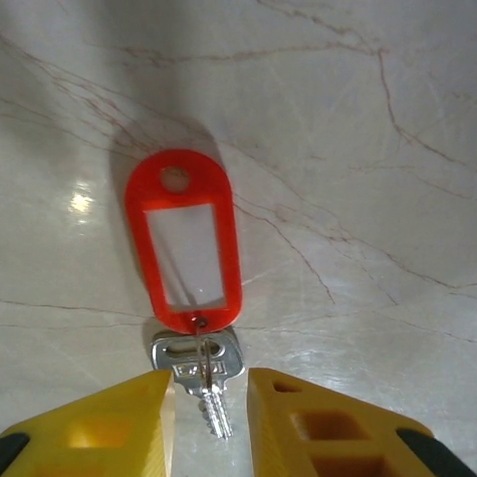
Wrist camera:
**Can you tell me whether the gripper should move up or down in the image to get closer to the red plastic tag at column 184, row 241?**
up

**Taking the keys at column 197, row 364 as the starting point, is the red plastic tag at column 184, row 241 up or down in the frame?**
up

